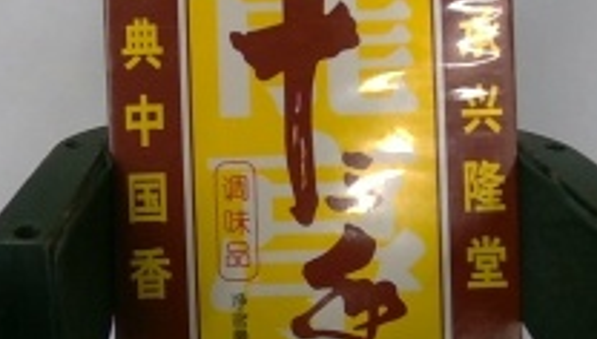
[request] Give me the range from the camera to the flat yellow-and-maroon cardboard seasoning box at <308, 96>.
Options: 3.9cm | 8.0cm | 16.6cm | 1.9cm
[reply] 8.0cm
[request] Out of the spot at pixel <27, 265> and the spot at pixel <414, 193>, which one is the farther away?
Options: the spot at pixel <414, 193> | the spot at pixel <27, 265>
[reply] the spot at pixel <414, 193>
[request] Distance of the spot at pixel <558, 107> from the lens?
Options: 11.1cm | 20.2cm
[reply] 20.2cm
[request] What is the direct line distance between the flat yellow-and-maroon cardboard seasoning box at <308, 96> and the spot at pixel <271, 328>?
[reply] 3.0cm.
[request] Report the point-to-point distance between the spot at pixel <414, 193> and the spot at pixel <348, 182>.
[reply] 0.9cm.
[request] Range to the spot at pixel <512, 228>?
Options: 4.3cm | 8.3cm
[reply] 8.3cm
